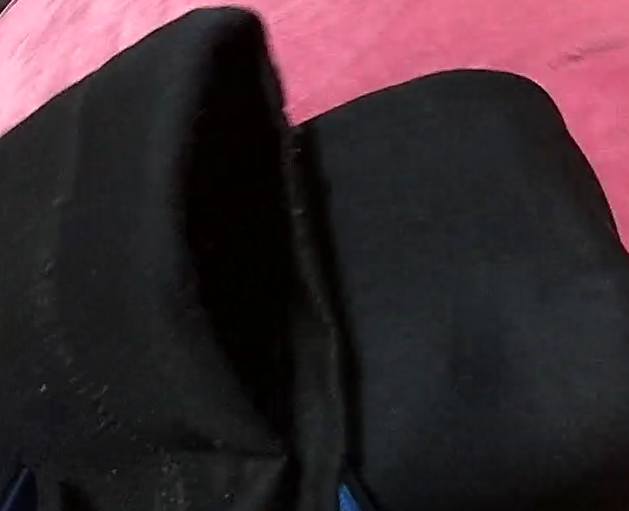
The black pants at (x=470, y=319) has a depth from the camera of 4.7 inches.
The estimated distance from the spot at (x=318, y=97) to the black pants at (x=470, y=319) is 5.9 inches.
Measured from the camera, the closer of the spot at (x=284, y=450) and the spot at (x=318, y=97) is the spot at (x=284, y=450).
